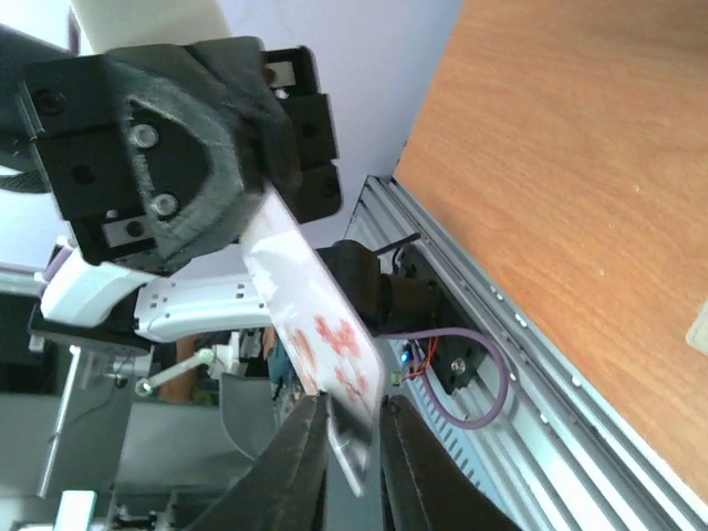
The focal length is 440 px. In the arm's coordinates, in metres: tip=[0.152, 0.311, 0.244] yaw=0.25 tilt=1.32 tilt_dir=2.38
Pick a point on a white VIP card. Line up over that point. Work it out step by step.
White VIP card: pixel (330, 347)
Spot straight below the gripper: (353, 416)
Gap right in the picture ≈ 0.005 m (as if seen from straight overhead; perspective puts the point's pixel left of the landing spot)
Gap up in the picture ≈ 0.013 m
Picture right, in the arm's axes = (cos(yaw), sin(yaw)) = (cos(0.25), sin(0.25)) = (0.969, 0.247)
Picture up, in the arm's axes = (-sin(yaw), cos(yaw)) = (-0.247, 0.969)
Move = gap right × picture right + gap up × picture up = 0.005 × (0.969, 0.247) + 0.013 × (-0.247, 0.969) = (0.002, 0.014) m
Target = tip + move = (0.152, 0.311) + (0.002, 0.014) = (0.154, 0.325) m
Distance to move = √(0.002² + 0.014²) = 0.014 m
Lined up before moving (within 0.02 m)? 0.014 < 0.02, so yes
